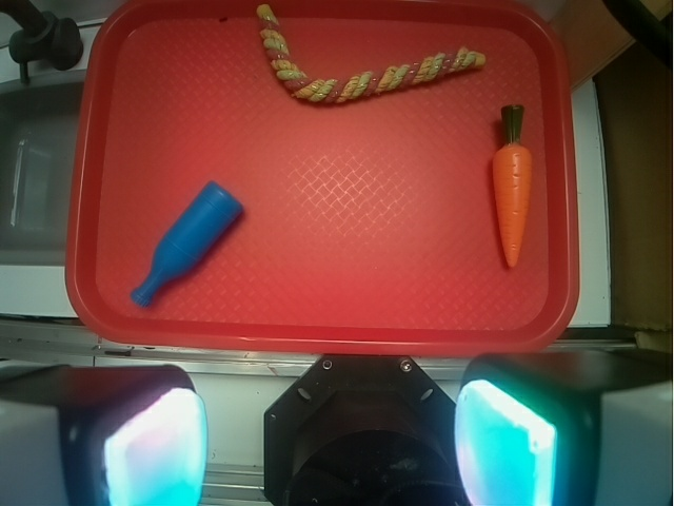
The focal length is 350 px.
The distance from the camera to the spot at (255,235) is 11 inches.
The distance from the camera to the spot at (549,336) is 10 inches.
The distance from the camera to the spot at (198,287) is 11 inches.
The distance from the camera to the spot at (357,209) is 11 inches.
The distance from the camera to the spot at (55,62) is 12 inches.
